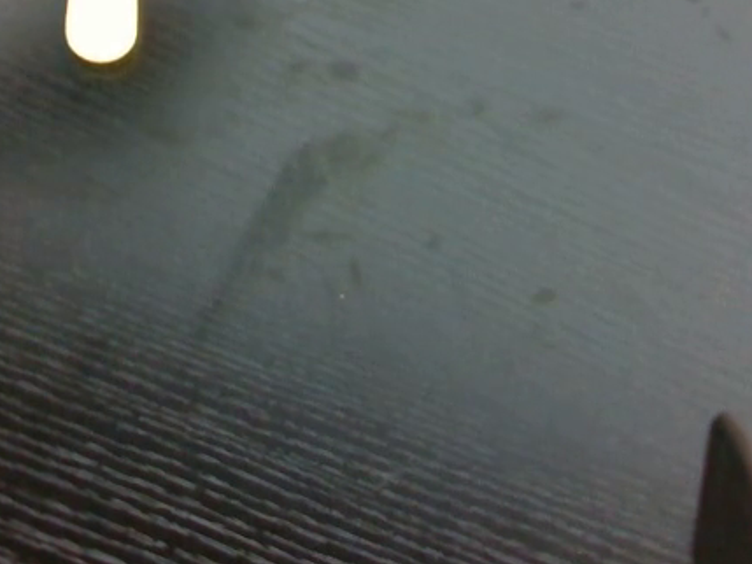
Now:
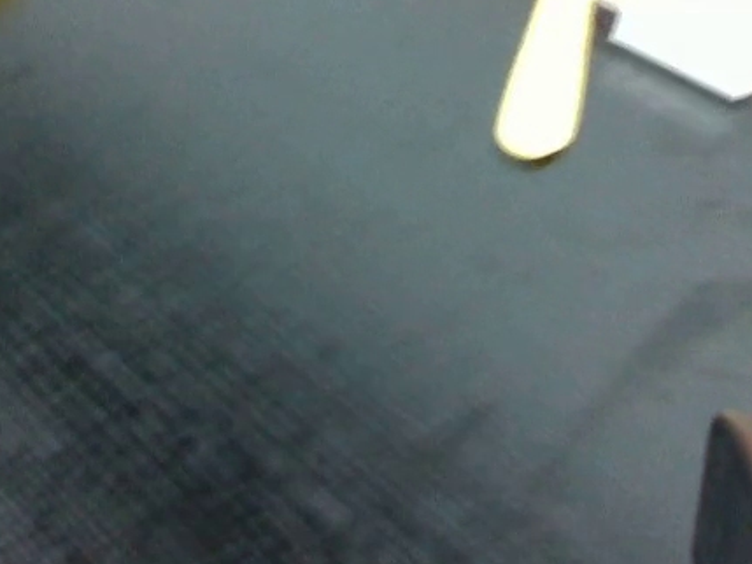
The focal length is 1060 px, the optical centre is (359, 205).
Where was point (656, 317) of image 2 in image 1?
[260, 194]
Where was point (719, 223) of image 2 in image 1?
[306, 84]
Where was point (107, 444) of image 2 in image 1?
out of view
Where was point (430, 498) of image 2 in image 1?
[57, 441]
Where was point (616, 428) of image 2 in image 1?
[238, 314]
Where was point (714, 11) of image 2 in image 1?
out of view
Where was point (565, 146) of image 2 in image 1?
[136, 40]
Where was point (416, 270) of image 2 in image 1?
out of view
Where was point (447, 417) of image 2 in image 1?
[62, 354]
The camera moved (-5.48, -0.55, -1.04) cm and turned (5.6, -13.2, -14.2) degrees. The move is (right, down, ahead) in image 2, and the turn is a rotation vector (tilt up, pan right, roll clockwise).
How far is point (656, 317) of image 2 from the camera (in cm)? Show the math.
In image 1: (260, 194)
Lens distortion: small
Without the rotation = (260, 194) rotated by (-5.6, 13.2, 14.2) degrees = (496, 304)
Shift in x = 496 - 656 = -160 px
Pixels from centre = 496 - 359 = 137 px
Depth = (focal length · move right - pixels from centre · move ahead) / shift = (1060 · (-5.48) - 137 · (-1.04)) / (-160) = (-5808.8 - (-142.48)) / (-160) = -5666.32 / (-160) = 35.4 cm
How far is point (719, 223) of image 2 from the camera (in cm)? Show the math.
In image 1: (306, 84)
Lens distortion: small
Without the rotation = (306, 84) rotated by (-5.6, 13.2, 14.2) degrees = (569, 207)
Shift in x = 569 - 719 = -150 px
Pixels from centre = 569 - 359 = 210 px
Depth = (focal length · move right - pixels from centre · move ahead) / shift = (1060 · (-5.48) - 210 · (-1.04)) / (-150) = (-5808.8 - (-218.4)) / (-150) = -5590.4 / (-150) = 37.3 cm
